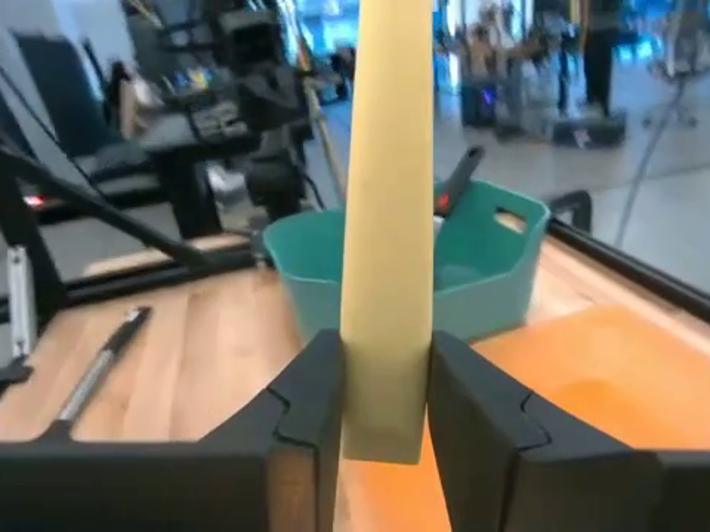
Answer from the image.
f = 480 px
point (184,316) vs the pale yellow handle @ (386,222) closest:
the pale yellow handle @ (386,222)
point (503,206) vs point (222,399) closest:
point (222,399)
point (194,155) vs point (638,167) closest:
point (194,155)
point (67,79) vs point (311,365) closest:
point (311,365)
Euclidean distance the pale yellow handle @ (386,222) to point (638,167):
365.0 cm
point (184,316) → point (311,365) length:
58.9 cm
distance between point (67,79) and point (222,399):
481.4 cm
